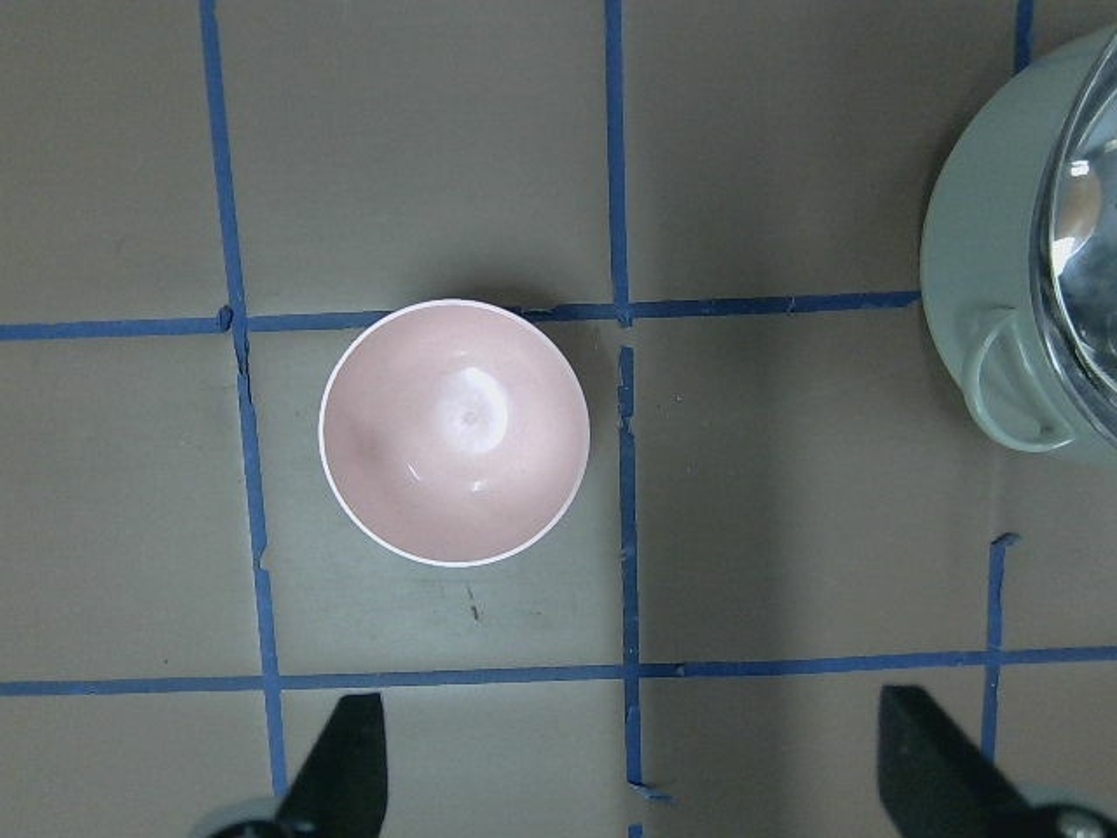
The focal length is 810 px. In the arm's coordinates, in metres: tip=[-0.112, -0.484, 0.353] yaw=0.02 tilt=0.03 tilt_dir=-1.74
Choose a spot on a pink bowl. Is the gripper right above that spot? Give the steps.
Pink bowl: pixel (456, 418)
Going straight down, the gripper lands at: (589, 455)
Gap right in the picture ≈ -0.081 m
Gap up in the picture ≈ 0.012 m
Picture right, in the arm's axes = (cos(yaw), sin(yaw)) = (cos(0.02), sin(0.02)) = (1.000, 0.020)
Picture up, in the arm's axes = (-sin(yaw), cos(yaw)) = (-0.020, 1.000)
Move = gap right · picture right + gap up · picture up = -0.081 · (1.000, 0.020) + 0.012 · (-0.020, 1.000) = (-0.081, 0.010) m
New position = tip + move = (-0.112, -0.484) + (-0.081, 0.010) = (-0.193, -0.474) m
Distance to move = √((-0.081)² + 0.010²) = 0.082 m
Lined up (within 0.02 m)? 0.082 ≥ 0.02, so no
